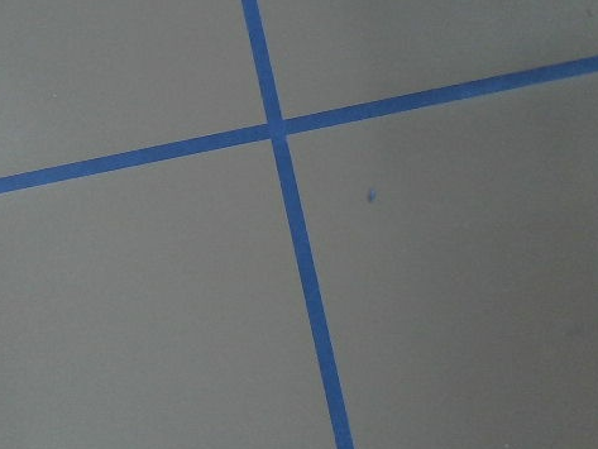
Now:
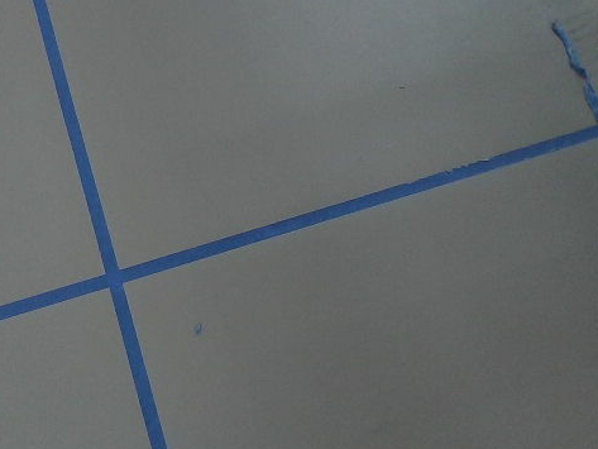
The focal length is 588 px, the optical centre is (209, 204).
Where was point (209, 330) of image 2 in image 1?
[381, 196]
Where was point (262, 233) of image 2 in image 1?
[453, 92]
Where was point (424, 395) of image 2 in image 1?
out of view
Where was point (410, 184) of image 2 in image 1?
out of view
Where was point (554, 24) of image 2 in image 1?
out of view
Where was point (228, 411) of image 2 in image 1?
[395, 286]
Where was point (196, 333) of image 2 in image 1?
[366, 198]
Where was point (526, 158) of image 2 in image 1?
out of view
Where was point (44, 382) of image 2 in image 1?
[195, 234]
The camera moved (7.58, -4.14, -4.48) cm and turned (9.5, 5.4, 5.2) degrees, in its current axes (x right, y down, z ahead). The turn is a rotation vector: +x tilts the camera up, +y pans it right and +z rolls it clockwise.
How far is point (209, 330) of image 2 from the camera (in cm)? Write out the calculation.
Match in image 1: (381, 196)
Lens distortion: small
Corrected for the turn = (381, 196) rotated by (-9.5, -5.4, -5.2) degrees = (327, 280)
Parallax in x = 327 - 209 = 118 px
Pixels from centre = 327 - 209 = 118 px
Depth = (focal length · move right - pixels from centre · move ahead) / parallax = (588 · 7.58 - 118 · (-4.48)) / 118 = (4457.04 - (-528.64)) / 118 = 4985.68 / 118 = 42.3 cm
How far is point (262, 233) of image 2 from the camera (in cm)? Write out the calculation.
Match in image 1: (453, 92)
Lens distortion: small
Corrected for the turn = (453, 92) rotated by (-9.5, -5.4, -5.2) degrees = (380, 175)
Parallax in x = 380 - 262 = 118 px
Pixels from centre = 380 - 209 = 171 px
Depth = (focal length · move right - pixels from centre · move ahead) / parallax = (588 · 7.58 - 171 · (-4.48)) / 118 = (4457.04 - (-766.08)) / 118 = 5223.12 / 118 = 44.3 cm
